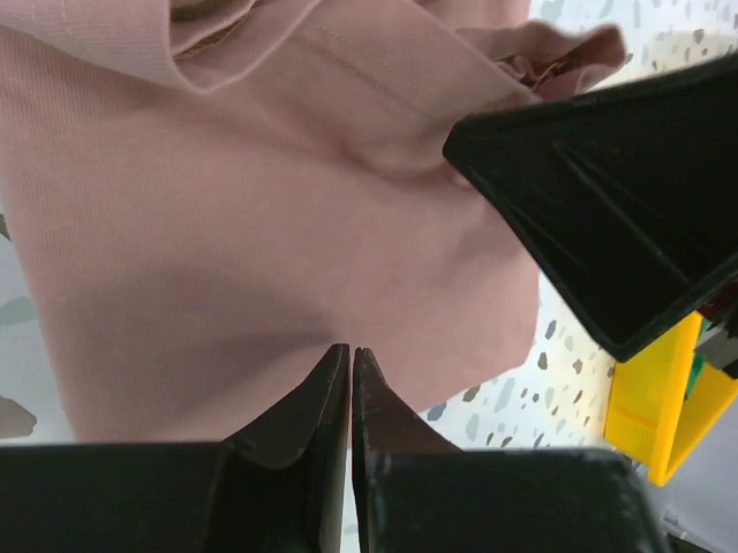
Q: Find the depth of the surface at column 138, row 145.
A: 11.4 cm
Q: Tell me how far into the scene the surface at column 208, row 23 sits, measured from the camera.
A: 9.7 cm
Q: how far is it the surface at column 676, row 51 to the surface at column 27, row 179
A: 43.3 cm
Q: What's the z-distance of the surface at column 216, row 316 from the camera?
A: 13.8 cm
Q: Is the surface at column 27, row 179 less than 4.3 cm from the camera? Return a boolean.
A: false
Q: From this vantage point, how far off is the surface at column 676, row 51?
A: 35.1 cm
